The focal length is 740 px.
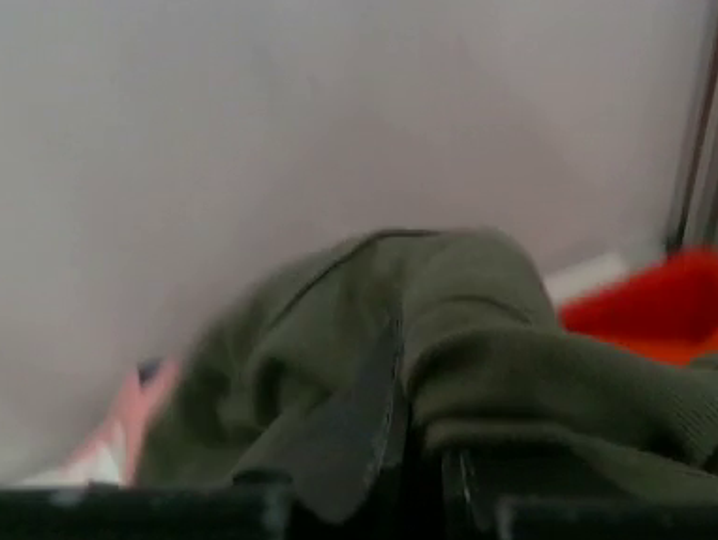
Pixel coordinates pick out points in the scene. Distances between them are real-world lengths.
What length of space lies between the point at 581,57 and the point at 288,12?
0.506ft

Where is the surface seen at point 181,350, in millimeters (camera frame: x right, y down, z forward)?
(-102, 48, 441)

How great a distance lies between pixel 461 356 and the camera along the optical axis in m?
0.110

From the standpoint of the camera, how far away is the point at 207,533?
3.7 cm

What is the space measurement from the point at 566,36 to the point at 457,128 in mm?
70

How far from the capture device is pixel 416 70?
1.176 feet

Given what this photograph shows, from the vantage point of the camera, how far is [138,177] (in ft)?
1.171

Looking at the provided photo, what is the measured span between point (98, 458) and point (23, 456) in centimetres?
4.4

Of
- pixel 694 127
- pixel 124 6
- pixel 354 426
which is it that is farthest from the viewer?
pixel 694 127

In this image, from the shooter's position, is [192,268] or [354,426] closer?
[354,426]

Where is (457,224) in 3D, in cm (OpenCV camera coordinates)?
(5.9, -2.6, 43.6)

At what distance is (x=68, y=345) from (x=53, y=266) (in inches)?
2.20

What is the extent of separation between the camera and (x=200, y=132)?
0.349m

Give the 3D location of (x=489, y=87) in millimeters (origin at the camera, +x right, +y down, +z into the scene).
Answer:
(67, -92, 377)

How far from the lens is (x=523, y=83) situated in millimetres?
381

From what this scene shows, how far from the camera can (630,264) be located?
0.510 m

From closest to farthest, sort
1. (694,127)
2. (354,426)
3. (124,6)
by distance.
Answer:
1. (354,426)
2. (124,6)
3. (694,127)

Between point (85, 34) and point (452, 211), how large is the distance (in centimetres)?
20.9

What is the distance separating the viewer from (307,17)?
32.7cm

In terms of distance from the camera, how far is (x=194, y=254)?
0.396 meters

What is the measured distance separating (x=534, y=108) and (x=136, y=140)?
20.1cm

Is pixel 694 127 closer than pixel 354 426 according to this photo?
No
